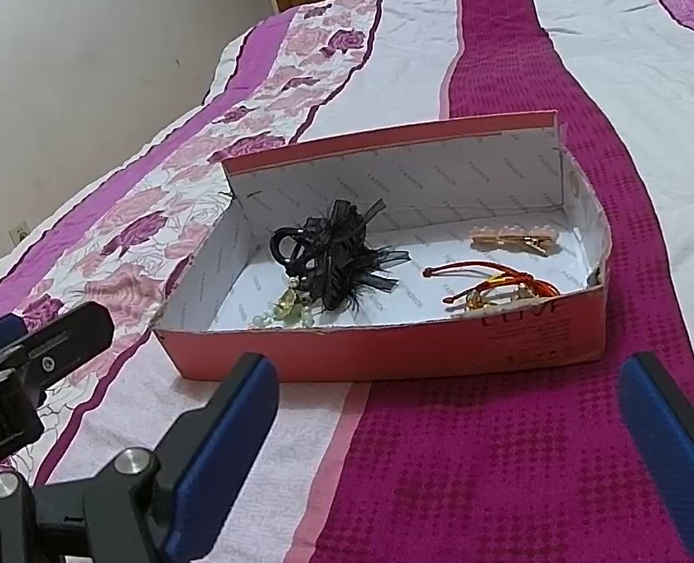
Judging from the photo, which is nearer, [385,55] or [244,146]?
[244,146]

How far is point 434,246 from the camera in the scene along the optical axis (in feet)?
1.230

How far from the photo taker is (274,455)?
26.3cm

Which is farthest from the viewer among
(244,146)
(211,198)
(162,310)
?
(244,146)

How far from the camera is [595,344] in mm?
242

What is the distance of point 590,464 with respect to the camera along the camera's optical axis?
0.196m

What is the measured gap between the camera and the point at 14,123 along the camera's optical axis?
1463 millimetres

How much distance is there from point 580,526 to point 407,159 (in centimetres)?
27.7

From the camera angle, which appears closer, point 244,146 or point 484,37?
point 244,146

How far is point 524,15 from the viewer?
0.955 meters

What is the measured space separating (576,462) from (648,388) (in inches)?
5.45

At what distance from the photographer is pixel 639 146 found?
39.0 cm

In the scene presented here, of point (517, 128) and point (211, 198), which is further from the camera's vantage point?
point (211, 198)

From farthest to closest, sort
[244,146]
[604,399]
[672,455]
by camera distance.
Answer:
[244,146] > [604,399] > [672,455]

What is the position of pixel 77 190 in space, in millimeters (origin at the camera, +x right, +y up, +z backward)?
(-1065, 315, -1759)

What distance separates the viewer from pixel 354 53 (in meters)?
1.042

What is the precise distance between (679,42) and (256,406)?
861mm

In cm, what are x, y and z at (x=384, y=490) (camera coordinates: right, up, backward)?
(1.4, -9.9, -22.5)

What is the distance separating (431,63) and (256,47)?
596 millimetres

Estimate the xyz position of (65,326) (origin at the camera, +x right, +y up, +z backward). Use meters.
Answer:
(-0.100, -0.018, -0.159)

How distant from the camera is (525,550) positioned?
7.01 inches

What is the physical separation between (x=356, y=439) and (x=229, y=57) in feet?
4.141

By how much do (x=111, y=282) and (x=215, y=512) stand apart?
453 mm
